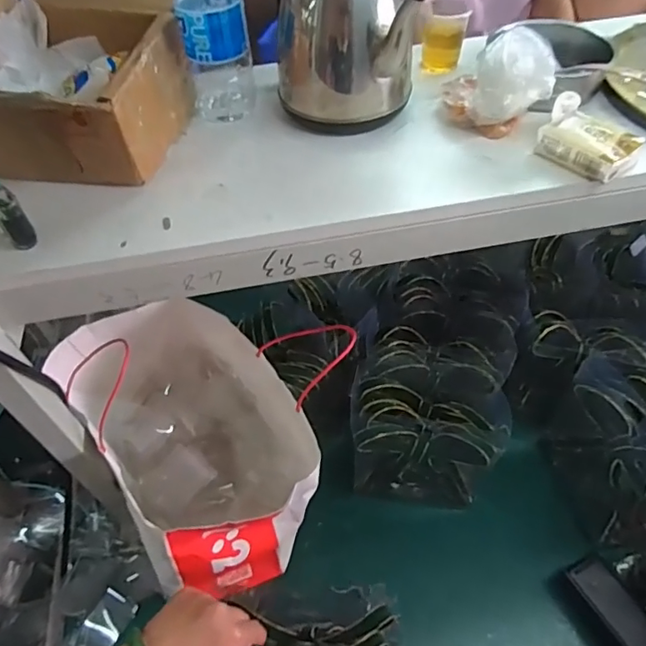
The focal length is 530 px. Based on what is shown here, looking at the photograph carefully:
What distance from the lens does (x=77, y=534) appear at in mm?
719

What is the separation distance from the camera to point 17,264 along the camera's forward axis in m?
0.436

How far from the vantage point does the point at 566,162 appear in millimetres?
476

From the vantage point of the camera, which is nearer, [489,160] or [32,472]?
[489,160]

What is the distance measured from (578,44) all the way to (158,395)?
0.705 metres

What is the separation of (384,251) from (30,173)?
13.22 inches

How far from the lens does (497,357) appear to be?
735 millimetres

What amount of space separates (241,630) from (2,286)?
355 millimetres

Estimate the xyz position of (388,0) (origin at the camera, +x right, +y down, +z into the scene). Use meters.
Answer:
(0.059, -0.292, 0.487)

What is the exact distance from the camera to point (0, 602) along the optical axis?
665 millimetres

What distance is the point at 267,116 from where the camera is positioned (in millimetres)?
567

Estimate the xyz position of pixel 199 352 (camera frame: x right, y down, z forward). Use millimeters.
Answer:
(-194, 47, 822)

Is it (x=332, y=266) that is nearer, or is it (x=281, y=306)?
(x=332, y=266)

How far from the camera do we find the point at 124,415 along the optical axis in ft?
2.572

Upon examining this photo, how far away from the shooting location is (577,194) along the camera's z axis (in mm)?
474

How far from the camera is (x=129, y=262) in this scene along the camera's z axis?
1.434 ft

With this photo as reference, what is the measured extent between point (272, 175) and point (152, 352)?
15.76 inches

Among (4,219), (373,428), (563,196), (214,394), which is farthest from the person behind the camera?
(214,394)

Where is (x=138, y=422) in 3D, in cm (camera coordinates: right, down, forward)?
(-28.1, 15.2, 79.5)

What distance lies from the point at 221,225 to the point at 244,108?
0.602 feet

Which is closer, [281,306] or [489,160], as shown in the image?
[489,160]

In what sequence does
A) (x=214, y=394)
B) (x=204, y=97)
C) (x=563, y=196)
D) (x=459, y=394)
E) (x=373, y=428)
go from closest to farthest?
(x=563, y=196), (x=204, y=97), (x=373, y=428), (x=459, y=394), (x=214, y=394)

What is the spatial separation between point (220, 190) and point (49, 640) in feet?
2.058
